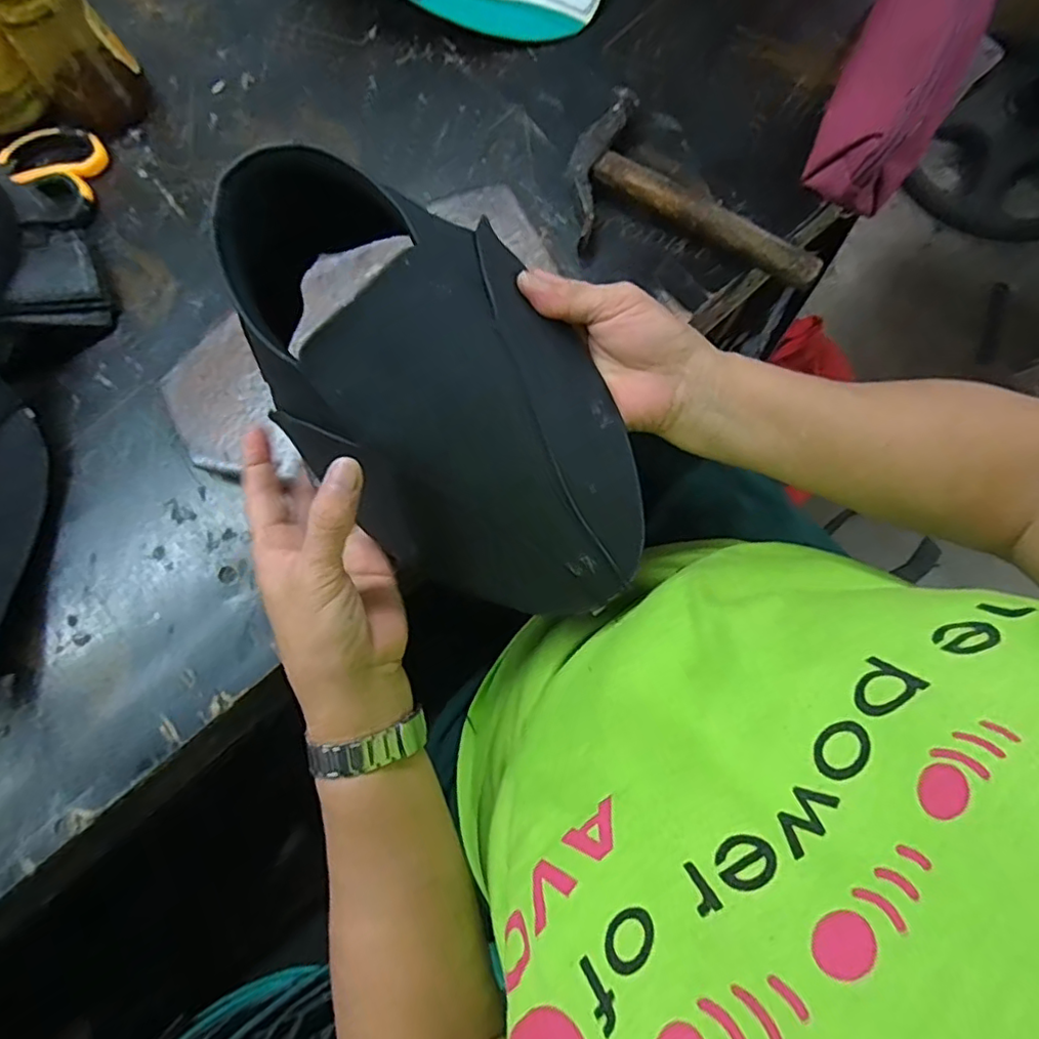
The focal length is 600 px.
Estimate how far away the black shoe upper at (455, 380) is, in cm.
30.9
